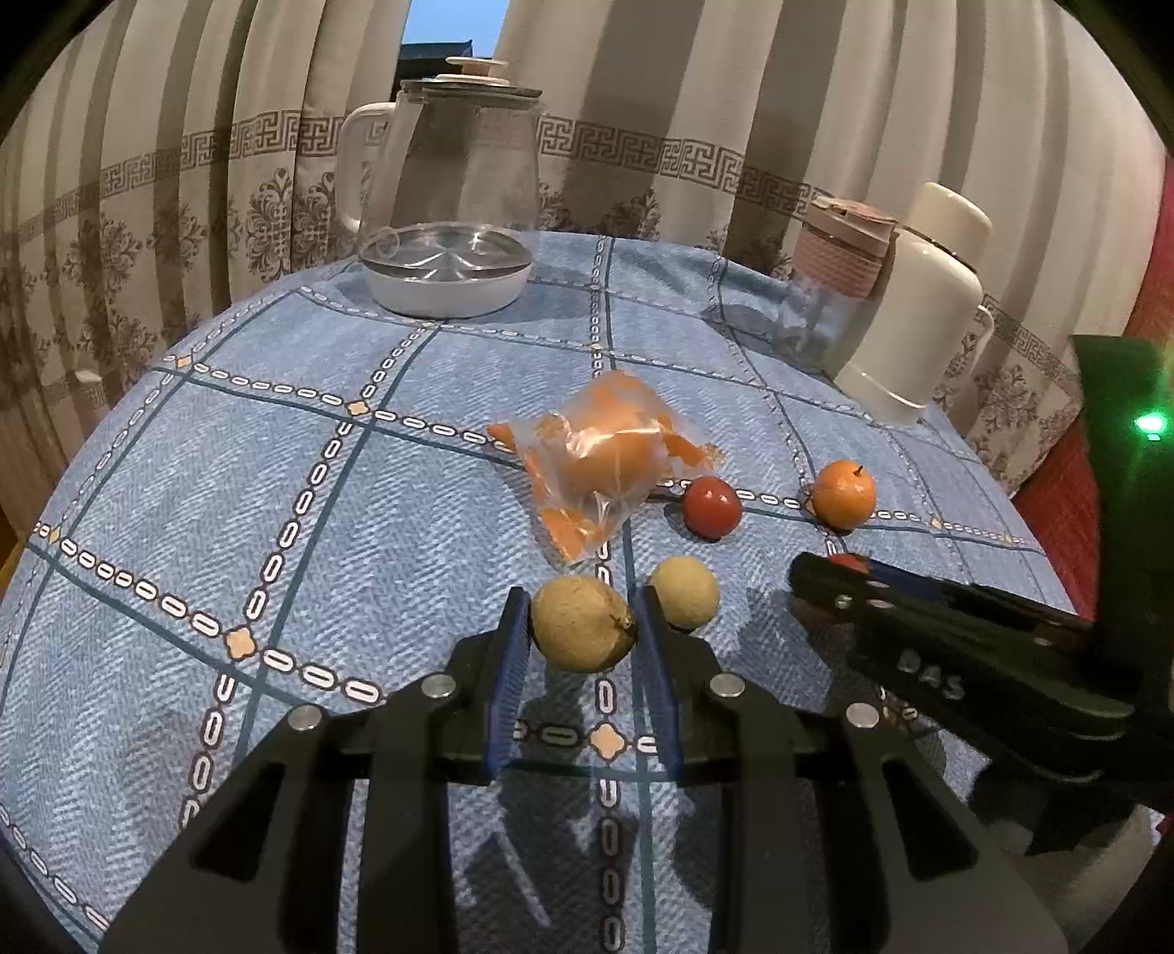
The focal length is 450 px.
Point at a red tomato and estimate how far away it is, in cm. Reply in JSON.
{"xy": [711, 505], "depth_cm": 19.6}
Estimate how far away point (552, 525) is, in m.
0.179
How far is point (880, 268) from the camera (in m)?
0.322
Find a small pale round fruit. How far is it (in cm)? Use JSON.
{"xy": [687, 588], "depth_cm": 15.8}
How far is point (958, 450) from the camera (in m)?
0.374
